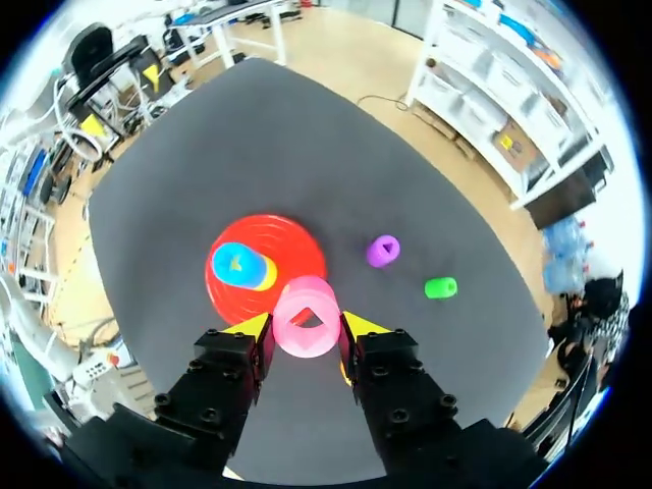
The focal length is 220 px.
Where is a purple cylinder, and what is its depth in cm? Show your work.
Location: (383, 250)
Endpoints: (373, 241), (392, 260)
Span in the image = √((392 − 373)² + (260 − 241)²) = 27 px
Physical span ≈ 3.3 cm
Depth = focal length × physical span / span in the image = 220 × 3.3 / 27 = 26.9 cm
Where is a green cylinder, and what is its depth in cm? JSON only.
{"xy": [442, 287], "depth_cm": 24.2}
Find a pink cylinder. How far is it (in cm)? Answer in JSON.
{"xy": [313, 285], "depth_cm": 11.5}
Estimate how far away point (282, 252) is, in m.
0.282
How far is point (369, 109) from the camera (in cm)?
126.4
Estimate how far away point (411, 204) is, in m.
0.315
